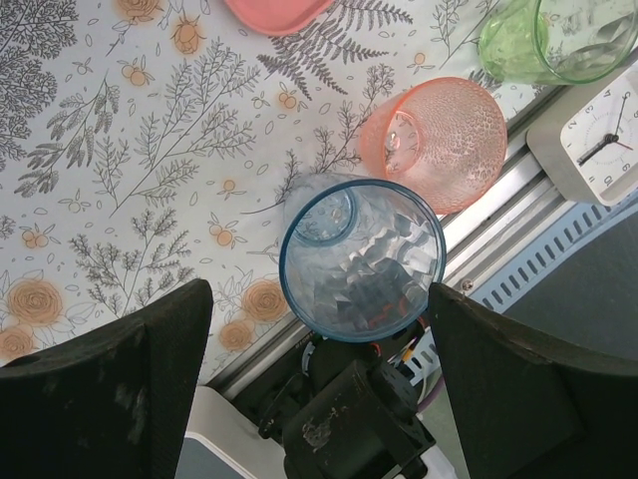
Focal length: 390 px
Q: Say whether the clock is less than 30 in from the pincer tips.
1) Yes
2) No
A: 1
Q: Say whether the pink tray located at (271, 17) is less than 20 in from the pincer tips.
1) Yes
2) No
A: 1
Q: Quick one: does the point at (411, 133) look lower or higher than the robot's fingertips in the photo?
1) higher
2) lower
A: 1
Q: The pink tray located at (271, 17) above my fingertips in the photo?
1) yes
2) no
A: 1
